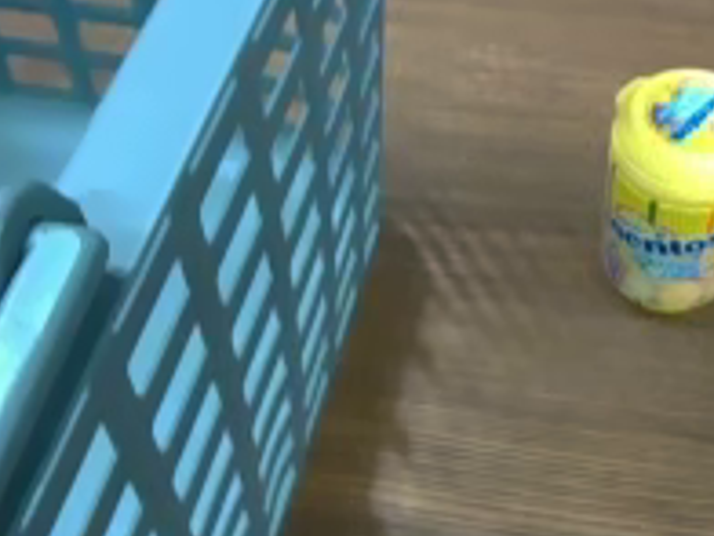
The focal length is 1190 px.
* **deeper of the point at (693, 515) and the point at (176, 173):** The point at (693, 515)
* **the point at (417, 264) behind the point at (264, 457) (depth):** 0.153 meters
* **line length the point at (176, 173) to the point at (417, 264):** 0.330 meters
